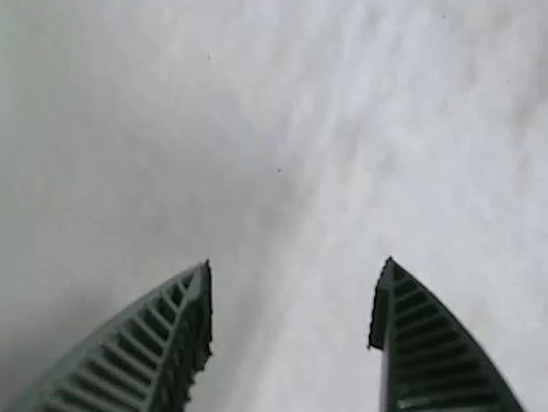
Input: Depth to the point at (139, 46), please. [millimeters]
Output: Close to 160 mm.
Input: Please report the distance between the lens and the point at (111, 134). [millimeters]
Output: Approximately 161 mm.
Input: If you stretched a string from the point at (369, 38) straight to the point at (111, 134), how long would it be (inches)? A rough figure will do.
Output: About 3 in.
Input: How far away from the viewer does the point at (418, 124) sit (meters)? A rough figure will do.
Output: Close to 0.15 m.
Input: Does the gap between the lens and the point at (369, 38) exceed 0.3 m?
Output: no
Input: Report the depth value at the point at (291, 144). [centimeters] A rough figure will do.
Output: It's roughly 16 cm from the lens.
